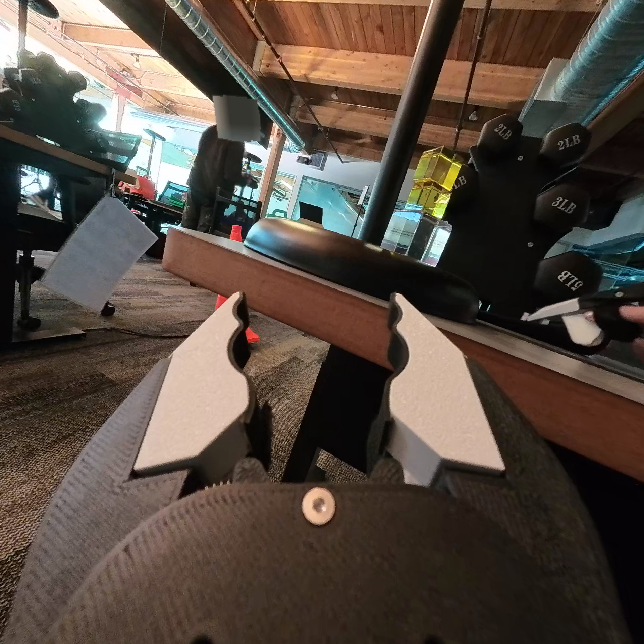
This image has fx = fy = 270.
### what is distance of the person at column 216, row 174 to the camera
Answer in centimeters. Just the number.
266.5

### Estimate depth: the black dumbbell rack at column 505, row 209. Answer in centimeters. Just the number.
43.3

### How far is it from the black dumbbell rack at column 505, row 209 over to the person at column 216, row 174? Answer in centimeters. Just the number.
289.8

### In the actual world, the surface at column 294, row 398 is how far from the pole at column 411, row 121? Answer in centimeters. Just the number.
126.4

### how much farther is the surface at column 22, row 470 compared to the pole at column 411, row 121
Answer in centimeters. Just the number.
39.9

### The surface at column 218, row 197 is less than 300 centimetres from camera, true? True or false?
True

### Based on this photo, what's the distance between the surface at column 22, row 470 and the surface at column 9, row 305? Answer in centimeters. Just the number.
68.9

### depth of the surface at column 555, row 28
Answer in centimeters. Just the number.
261.3

